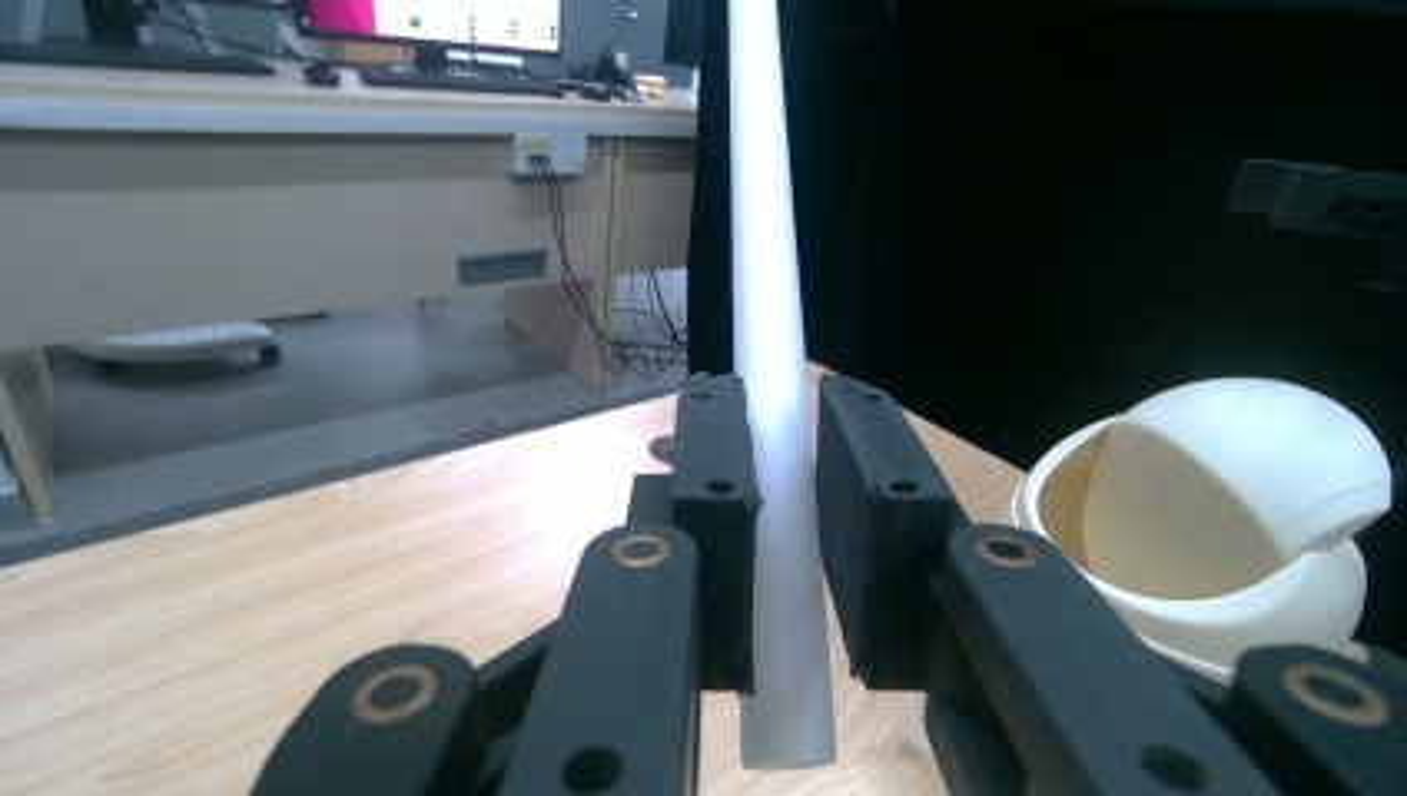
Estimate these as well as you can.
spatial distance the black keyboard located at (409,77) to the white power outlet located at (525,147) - 321 mm.
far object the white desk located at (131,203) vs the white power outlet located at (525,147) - The white power outlet.
